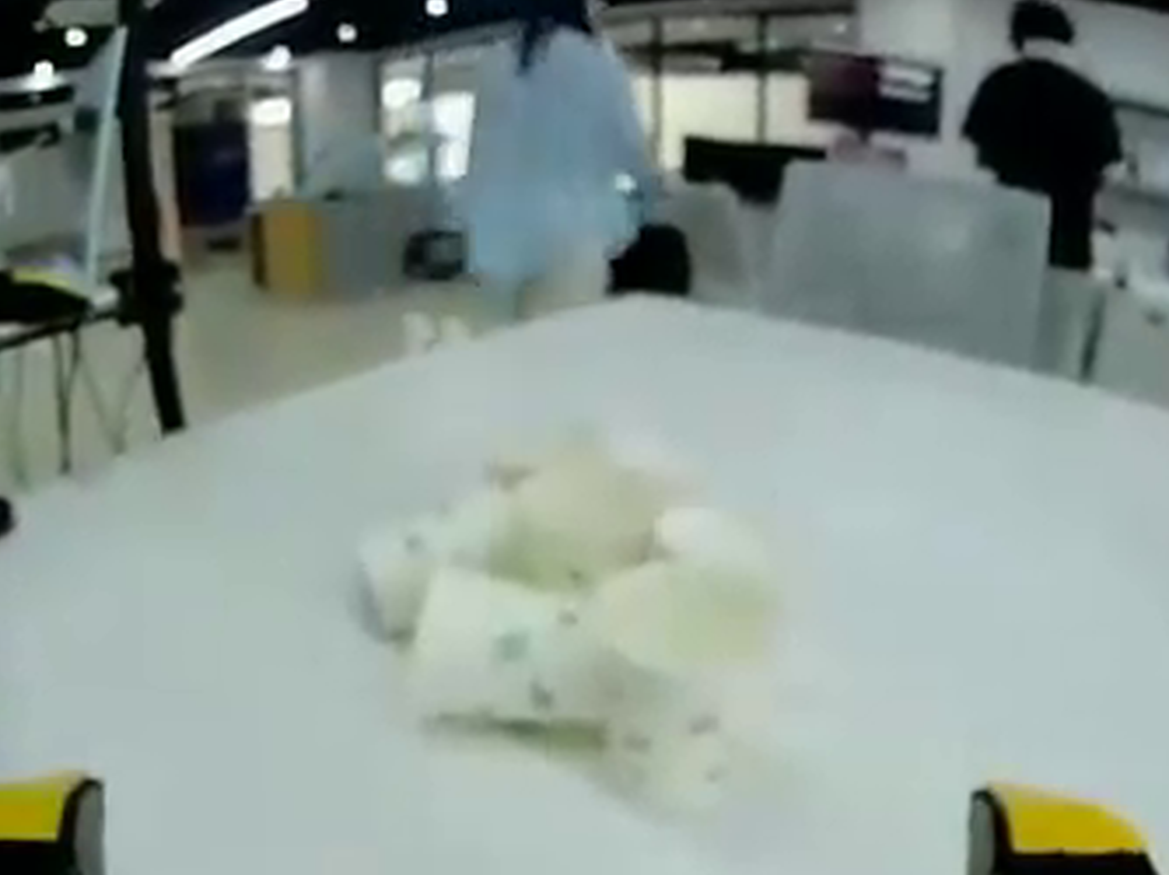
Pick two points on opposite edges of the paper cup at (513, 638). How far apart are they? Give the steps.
True span ≈ 5.9 cm
Edges: (505, 723), (518, 587)
Span in the image = sqrt((518 - 505)^2 + (723 - 587)^2) = 137 px
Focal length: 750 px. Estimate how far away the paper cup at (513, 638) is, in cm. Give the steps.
Depth = focal length * true span / span in the image = 750 * 5.9 / 137 = 32.3 cm
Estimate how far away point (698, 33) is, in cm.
482.6
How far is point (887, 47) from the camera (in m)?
3.986
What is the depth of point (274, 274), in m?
5.071
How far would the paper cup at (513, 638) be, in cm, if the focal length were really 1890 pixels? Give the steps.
Depth = focal length * true span / span in the image = 1890 * 5.9 / 137 = 81.4 cm
